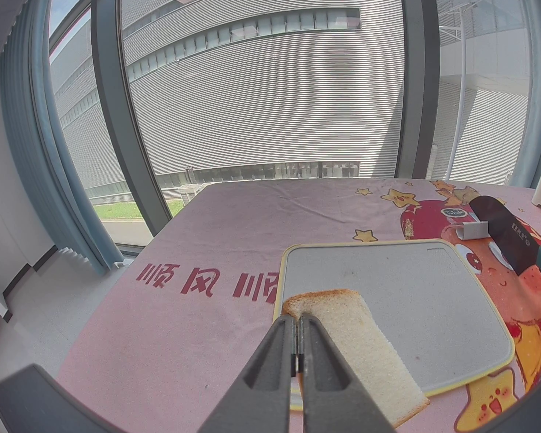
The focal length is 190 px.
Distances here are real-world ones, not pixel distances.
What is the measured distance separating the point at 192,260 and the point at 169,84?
94.4cm

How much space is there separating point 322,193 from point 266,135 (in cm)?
52.2

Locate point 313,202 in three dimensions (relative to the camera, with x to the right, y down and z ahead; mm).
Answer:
(87, -28, 384)

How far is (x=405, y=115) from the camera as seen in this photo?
63.9cm

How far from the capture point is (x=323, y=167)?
0.839m

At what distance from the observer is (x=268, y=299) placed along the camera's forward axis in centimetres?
20.7

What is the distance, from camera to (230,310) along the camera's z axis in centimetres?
20.1

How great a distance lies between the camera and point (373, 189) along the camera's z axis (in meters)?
0.404

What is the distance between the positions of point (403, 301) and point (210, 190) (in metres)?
0.500

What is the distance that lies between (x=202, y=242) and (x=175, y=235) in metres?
0.072

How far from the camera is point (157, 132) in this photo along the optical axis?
0.940 m

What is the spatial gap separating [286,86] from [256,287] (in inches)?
29.79

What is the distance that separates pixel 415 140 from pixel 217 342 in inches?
35.36

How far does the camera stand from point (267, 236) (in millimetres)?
310

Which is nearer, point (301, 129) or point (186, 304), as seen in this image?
point (186, 304)

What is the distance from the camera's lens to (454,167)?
0.628 meters

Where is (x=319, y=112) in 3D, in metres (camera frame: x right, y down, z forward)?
(0.190, -0.425, 0.711)

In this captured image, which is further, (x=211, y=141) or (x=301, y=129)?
(x=211, y=141)

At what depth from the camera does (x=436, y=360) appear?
0.105 metres

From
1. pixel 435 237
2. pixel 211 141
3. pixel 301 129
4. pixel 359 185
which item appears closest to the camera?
pixel 435 237

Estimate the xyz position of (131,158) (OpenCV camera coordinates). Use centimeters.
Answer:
(-80.8, -33.4, 96.5)

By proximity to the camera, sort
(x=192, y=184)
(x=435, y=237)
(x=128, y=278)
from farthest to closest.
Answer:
(x=192, y=184) → (x=128, y=278) → (x=435, y=237)

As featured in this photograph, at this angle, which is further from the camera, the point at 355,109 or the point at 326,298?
the point at 355,109
